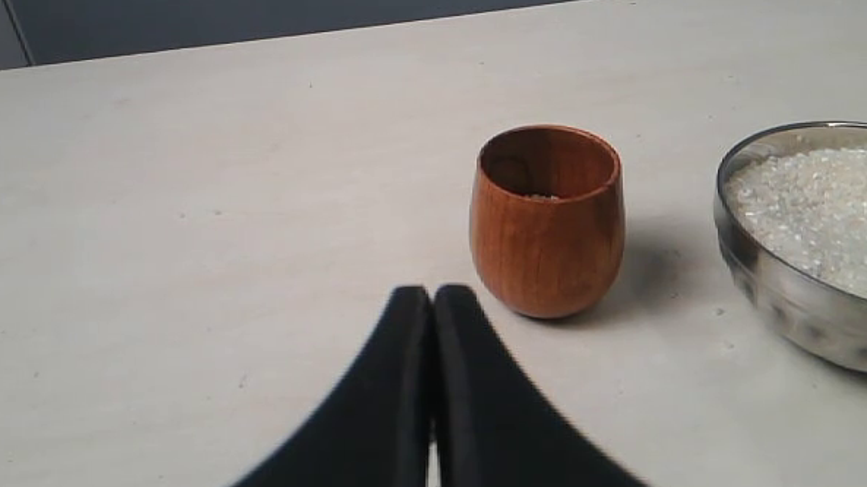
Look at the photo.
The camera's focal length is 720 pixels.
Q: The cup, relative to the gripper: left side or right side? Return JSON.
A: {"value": "right"}
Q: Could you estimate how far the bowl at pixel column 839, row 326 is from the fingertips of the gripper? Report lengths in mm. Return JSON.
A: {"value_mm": 234}
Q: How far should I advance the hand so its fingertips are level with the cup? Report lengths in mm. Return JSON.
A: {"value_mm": 183}
